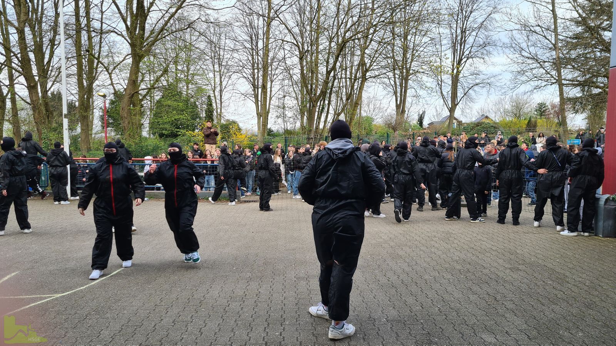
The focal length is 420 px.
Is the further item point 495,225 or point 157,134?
point 157,134

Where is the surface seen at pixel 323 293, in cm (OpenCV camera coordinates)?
(17, 126, 439)

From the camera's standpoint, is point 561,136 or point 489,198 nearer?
point 489,198

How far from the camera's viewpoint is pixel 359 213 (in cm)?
405

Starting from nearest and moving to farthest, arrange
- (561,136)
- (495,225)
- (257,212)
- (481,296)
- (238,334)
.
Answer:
(238,334) → (481,296) → (495,225) → (257,212) → (561,136)

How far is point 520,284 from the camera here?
5570 millimetres

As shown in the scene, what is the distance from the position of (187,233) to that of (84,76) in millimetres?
21644

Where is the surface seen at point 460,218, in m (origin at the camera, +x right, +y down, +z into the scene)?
(4.14, 1.23, 11.41)

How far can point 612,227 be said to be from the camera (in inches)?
339

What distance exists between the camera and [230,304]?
488cm

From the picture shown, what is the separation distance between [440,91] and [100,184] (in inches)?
1201

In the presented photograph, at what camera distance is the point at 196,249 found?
6.68m

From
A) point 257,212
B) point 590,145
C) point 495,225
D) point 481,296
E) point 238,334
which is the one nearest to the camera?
point 238,334

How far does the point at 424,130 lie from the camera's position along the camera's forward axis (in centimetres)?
3878

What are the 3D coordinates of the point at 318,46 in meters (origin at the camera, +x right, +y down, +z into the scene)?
(0.49, -5.80, 19.23)

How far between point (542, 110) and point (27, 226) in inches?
2106

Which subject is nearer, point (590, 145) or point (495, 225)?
point (590, 145)

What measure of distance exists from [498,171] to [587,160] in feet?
7.27

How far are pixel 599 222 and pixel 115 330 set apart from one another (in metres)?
9.22

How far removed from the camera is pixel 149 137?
31.0m

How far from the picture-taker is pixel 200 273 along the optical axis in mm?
6164

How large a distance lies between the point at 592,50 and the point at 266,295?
24184 mm

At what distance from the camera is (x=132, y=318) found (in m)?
4.44
